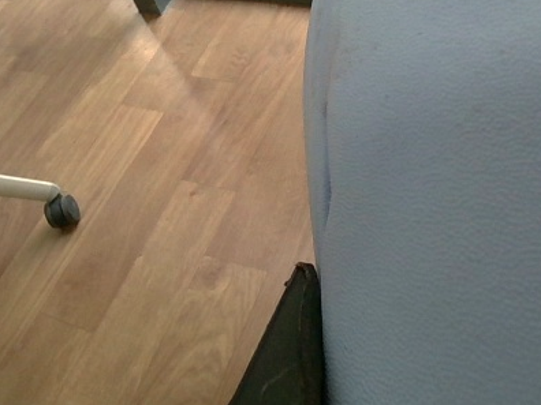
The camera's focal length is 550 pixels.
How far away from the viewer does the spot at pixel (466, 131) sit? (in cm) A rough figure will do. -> About 7 cm
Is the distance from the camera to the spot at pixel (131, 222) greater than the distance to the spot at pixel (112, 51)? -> No
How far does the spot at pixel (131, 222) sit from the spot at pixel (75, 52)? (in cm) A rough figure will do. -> About 54 cm
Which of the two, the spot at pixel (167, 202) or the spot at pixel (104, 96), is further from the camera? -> The spot at pixel (104, 96)
